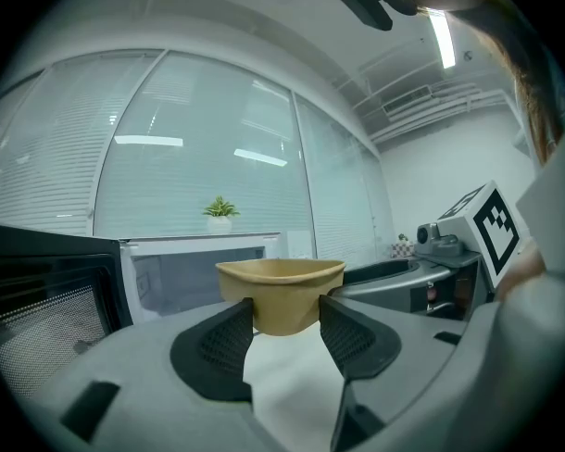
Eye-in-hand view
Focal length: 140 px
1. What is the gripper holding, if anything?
A tan bowl-like container.
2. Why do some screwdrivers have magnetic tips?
A magnetic tip helps hold a steel screw in place while it is being positioned.
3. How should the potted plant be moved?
Hold its pot and keep it upright.
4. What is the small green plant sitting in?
A white pot.
5. So how far away from us is the spot at pixel (x=163, y=300) in this picture? Use a full sentence.
In camera coordinates, the spot at pixel (x=163, y=300) has a depth of 13.7 inches.
